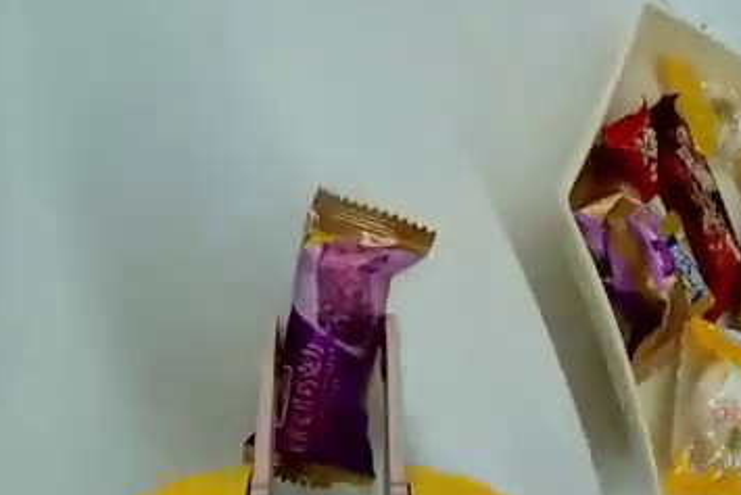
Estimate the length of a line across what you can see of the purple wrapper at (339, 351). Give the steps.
True size ≈ 6.3 cm
Opposite edges: (317, 463), (361, 244)
Apparent size = √((361 − 317)² + (463 − 244)²) = 223 px
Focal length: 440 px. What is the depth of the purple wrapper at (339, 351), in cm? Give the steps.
Depth = focal length × true size / apparent size = 440 × 6.3 / 223 = 12.4 cm
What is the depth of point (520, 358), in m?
0.136
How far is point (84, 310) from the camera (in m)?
0.132
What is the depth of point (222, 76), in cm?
14.5
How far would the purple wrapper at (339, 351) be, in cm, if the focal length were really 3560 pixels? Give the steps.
Depth = focal length × true size / apparent size = 3560 × 6.3 / 223 = 100.6 cm
